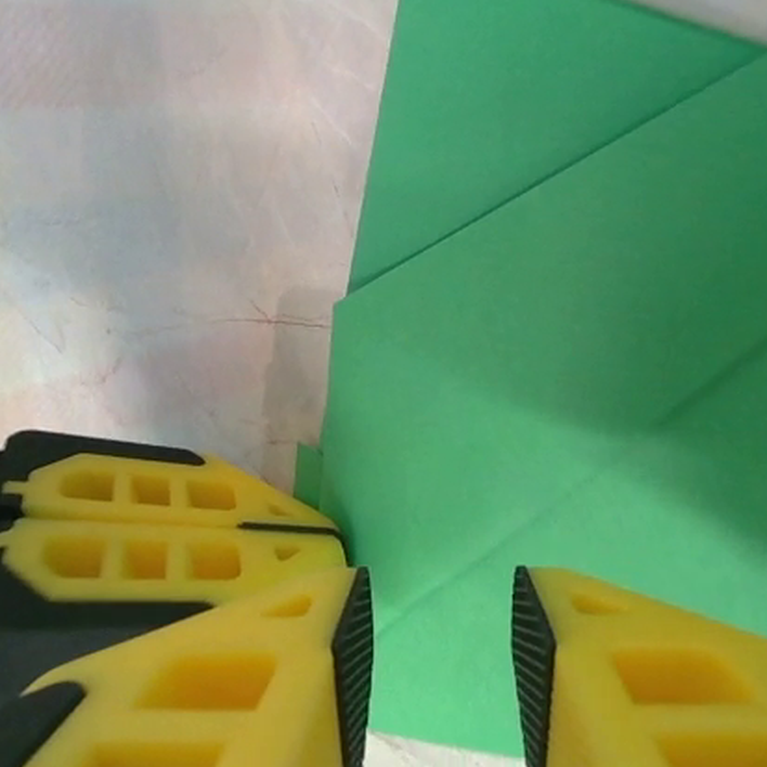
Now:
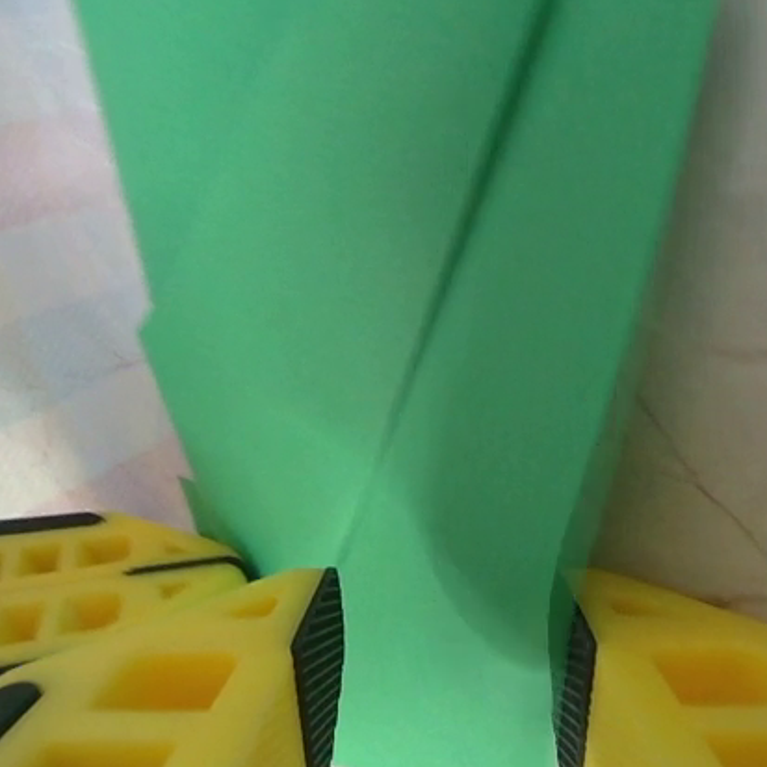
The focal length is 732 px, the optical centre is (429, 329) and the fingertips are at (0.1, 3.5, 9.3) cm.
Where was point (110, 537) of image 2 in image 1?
[216, 483]
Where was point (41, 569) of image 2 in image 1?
[155, 500]
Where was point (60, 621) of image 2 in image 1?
[187, 565]
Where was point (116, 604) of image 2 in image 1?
[235, 557]
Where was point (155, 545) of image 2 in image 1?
[259, 502]
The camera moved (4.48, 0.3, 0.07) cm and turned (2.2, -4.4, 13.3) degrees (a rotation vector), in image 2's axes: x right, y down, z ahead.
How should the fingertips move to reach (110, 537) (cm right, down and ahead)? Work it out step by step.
Same point in image 1: (216, 483)
Lens distortion: small
Without the rotation = (216, 483) rotated by (-2.2, 4.4, -13.3) degrees = (317, 548)
Shift in x = 317 - 110 = 207 px
Pixels from centre = 317 - 429 = -112 px
Depth = (focal length * move right - pixels from centre * move ahead) / shift = (732 * 4.48 - (-112) * 0.07) / 207 = (3279.36 - (-7.84)) / 207 = 3287.2 / 207 = 15.9 cm
Right of the camera = (x - centre x) * depth / focal length = (110 - 429) * 15.9 / 732 = -6.9 cm
Down from the camera = (y - centre y) * depth / focal length = (537 - 329) * 15.9 / 732 = 4.5 cm
From the fingertips = (right, down, depth) - fingertips = (-6.9, 4.5, 15.9) - (0.1, 3.5, 9.3) = (-7.0, 1.0, 6.6) cm
If I closed now, would that point be between the fingertips? no
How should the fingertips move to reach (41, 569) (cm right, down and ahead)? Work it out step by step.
Same point in image 1: (155, 500)
Lens distortion: small
Without the rotation = (155, 500) rotated by (-2.2, 4.4, -13.3) degrees = (263, 577)
Shift in x = 263 - 41 = 222 px
Pixels from centre = 263 - 429 = -166 px
Depth = (focal length * move right - pixels from centre * move ahead) / shift = (732 * 4.48 - (-166) * 0.07) / 222 = (3279.36 - (-11.62)) / 222 = 3290.98 / 222 = 14.8 cm
Right of the camera = (x - centre x) * depth / focal length = (41 - 429) * 14.8 / 732 = -7.8 cm
Down from the camera = (y - centre y) * depth / focal length = (569 - 329) * 14.8 / 732 = 4.9 cm
From the fingertips = (right, down, depth) - fingertips = (-7.8, 4.9, 14.8) - (0.1, 3.5, 9.3) = (-7.9, 1.4, 5.5) cm
If I closed now, would that point be between the fingertips? no
